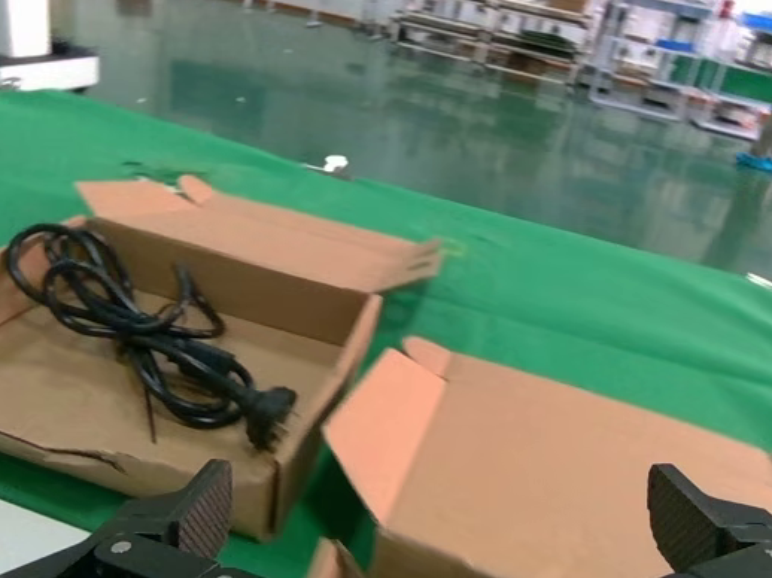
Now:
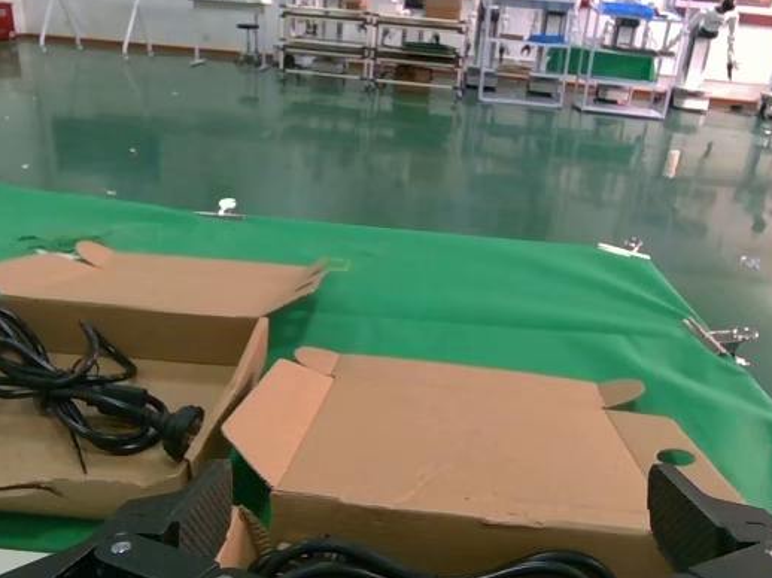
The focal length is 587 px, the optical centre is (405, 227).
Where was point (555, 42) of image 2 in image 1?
[682, 50]
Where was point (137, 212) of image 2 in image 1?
[244, 155]
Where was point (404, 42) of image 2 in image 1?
[522, 30]
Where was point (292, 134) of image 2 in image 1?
[395, 108]
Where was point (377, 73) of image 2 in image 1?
[489, 58]
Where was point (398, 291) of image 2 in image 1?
[518, 289]
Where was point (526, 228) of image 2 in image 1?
[623, 242]
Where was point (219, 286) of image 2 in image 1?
[324, 249]
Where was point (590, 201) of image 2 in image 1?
[697, 225]
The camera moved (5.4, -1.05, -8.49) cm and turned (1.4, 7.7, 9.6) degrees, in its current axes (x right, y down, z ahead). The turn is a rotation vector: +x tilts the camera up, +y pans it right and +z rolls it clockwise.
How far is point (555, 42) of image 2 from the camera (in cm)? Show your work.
Match in image 1: (682, 50)
Lens distortion: small
With the camera's turn undone = (682, 50) rotated by (-1.4, -7.7, -9.6) degrees = (560, 39)
Parallax in x = 560 − 555 = 5 px, too small to triangulate
Depth ≈ 593.8 cm
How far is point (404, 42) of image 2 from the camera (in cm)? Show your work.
Match in image 1: (522, 30)
Lens distortion: small
With the camera's turn undone = (522, 30) rotated by (-1.4, -7.7, -9.6) degrees = (409, 39)
Parallax in x = 409 − 404 = 5 px, too small to triangulate
Depth ≈ 613.8 cm
